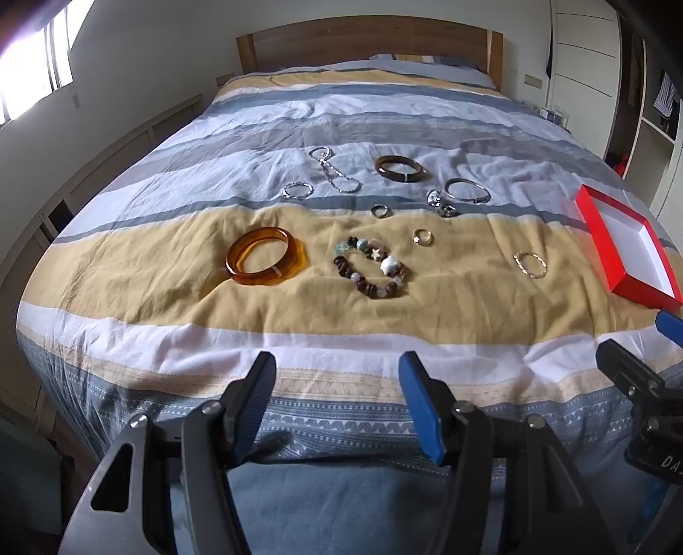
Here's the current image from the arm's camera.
The spot at pixel <460, 155> or the spot at pixel <354, 423>, farther from camera? Answer: spot at pixel <460, 155>
Depth estimate for the spot at pixel <177, 91>, please. [cm] Answer: 125.2
What is the distance between the camera and the spot at pixel <328, 308> in cm? Answer: 20.6
Estimate, in the real 3D scene, the distance from the spot at pixel <435, 139> to the spot at pixel <460, 155>. [cm] Answer: 8.2
which is deeper the spot at pixel <379, 290> or the spot at pixel <435, 139> Answer: spot at pixel <435, 139>
